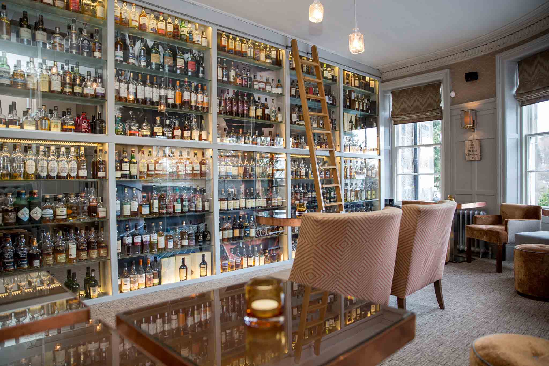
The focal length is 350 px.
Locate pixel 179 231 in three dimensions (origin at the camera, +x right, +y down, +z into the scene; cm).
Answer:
(-108, 55, 397)

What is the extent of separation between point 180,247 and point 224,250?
0.60 metres

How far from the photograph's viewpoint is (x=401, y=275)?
8.16 ft

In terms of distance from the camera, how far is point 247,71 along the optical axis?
15.2 ft

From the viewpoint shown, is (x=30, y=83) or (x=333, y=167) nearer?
(x=30, y=83)

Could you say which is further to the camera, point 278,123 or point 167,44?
point 278,123

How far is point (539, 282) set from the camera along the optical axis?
125 inches

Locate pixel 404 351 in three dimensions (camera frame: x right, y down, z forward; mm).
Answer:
(844, 1090, 2264)

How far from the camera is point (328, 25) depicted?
464 cm

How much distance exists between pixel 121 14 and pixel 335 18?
8.25ft

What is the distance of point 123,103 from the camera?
3.63 meters

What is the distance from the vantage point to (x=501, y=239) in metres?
4.20

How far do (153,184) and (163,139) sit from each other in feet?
1.66

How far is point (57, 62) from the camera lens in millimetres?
3303

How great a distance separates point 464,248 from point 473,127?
1.85m

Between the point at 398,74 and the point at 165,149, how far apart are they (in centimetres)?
451

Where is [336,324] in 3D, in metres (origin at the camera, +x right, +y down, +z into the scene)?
(0.19, 0.44, 1.08)

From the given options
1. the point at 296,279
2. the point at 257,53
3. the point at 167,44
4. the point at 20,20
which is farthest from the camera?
the point at 257,53

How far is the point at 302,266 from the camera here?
2.06 metres

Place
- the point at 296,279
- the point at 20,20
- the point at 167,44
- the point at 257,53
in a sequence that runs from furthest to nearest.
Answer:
1. the point at 257,53
2. the point at 167,44
3. the point at 20,20
4. the point at 296,279

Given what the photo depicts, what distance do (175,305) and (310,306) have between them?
491mm

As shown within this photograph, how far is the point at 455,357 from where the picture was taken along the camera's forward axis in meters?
2.16

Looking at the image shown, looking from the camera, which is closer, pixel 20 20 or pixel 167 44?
pixel 20 20
